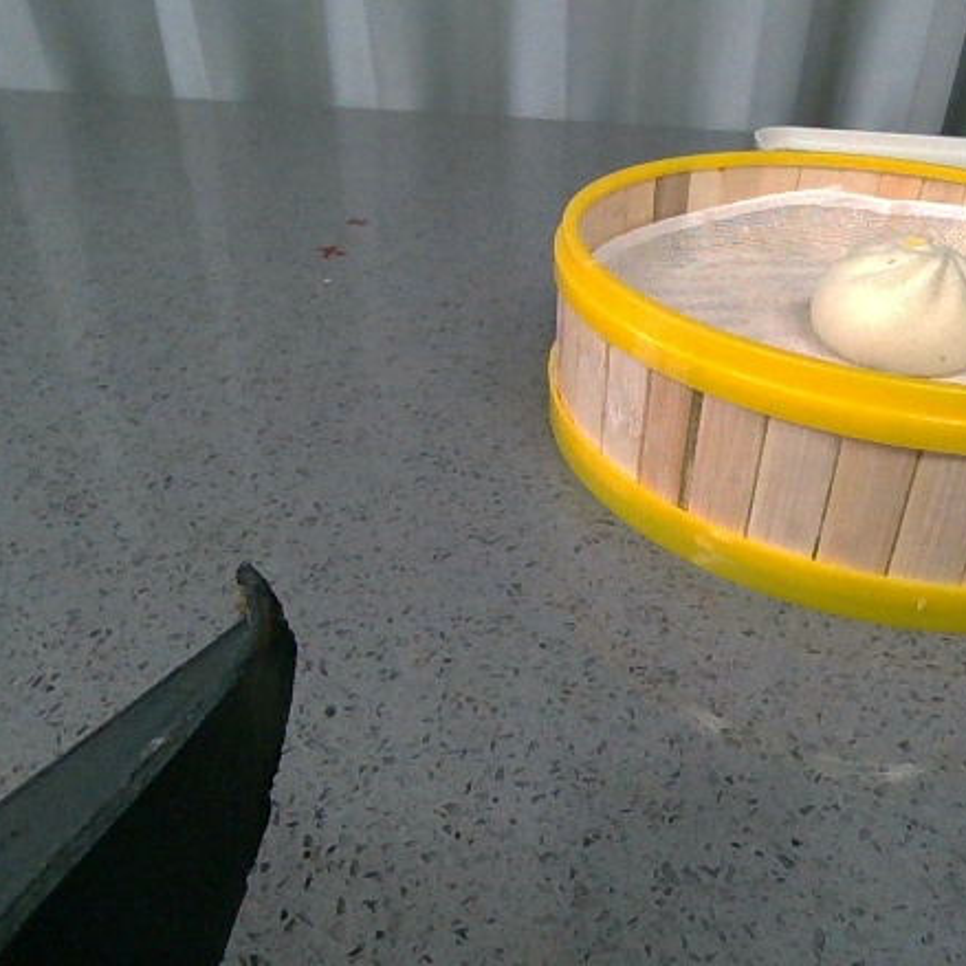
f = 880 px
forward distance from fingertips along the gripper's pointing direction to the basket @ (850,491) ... 9.6 centimeters
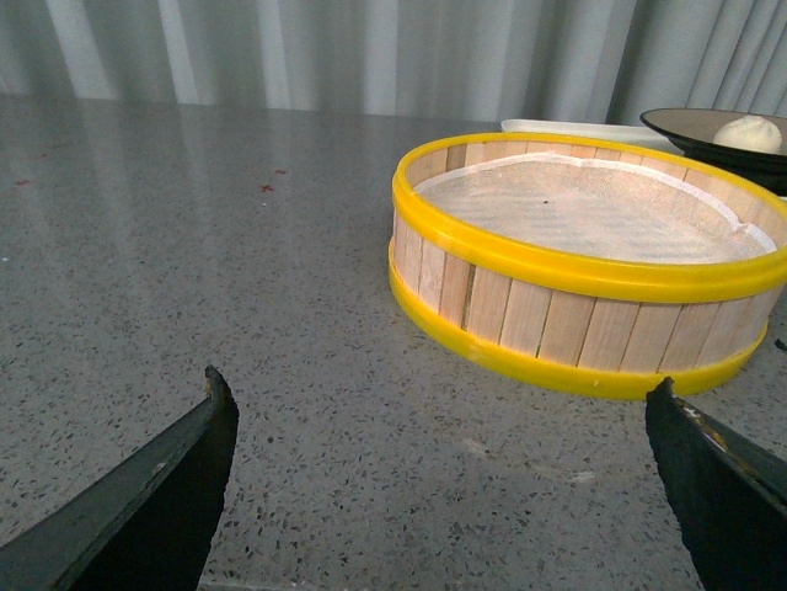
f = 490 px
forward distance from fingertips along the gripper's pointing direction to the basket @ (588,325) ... 9.5 centimeters
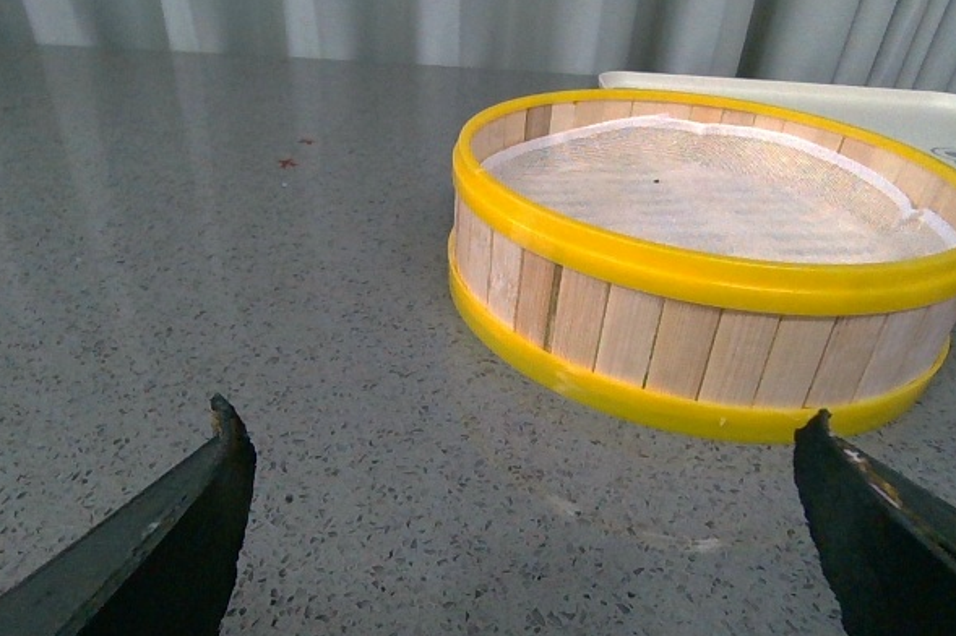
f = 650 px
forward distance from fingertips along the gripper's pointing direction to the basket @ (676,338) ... 9.7 centimeters
